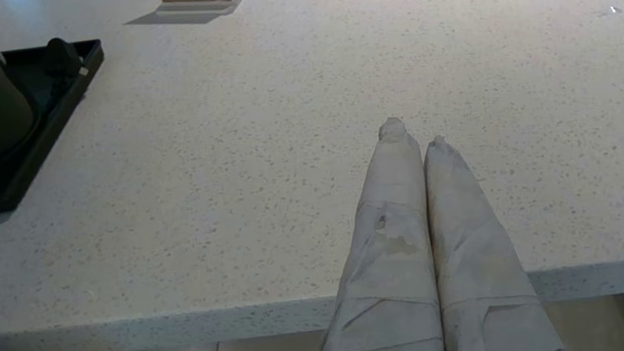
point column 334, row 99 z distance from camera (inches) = 18.0
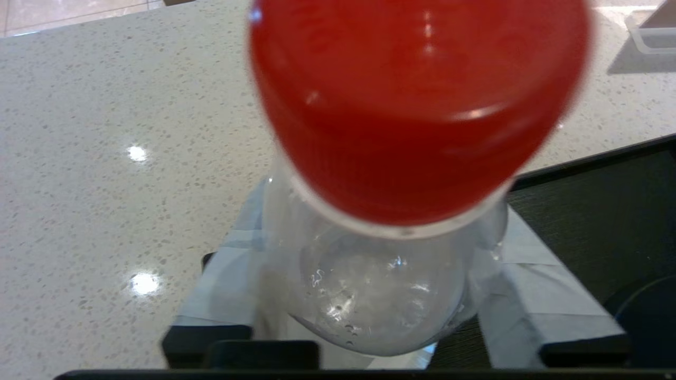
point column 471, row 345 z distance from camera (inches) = 8.4
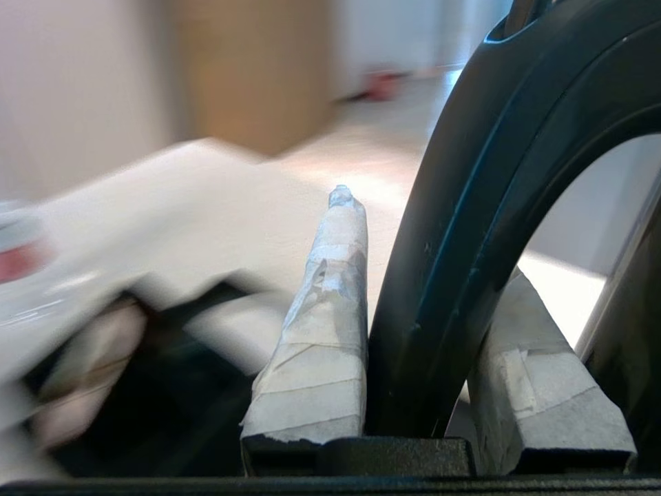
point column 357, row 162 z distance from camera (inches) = 110.2
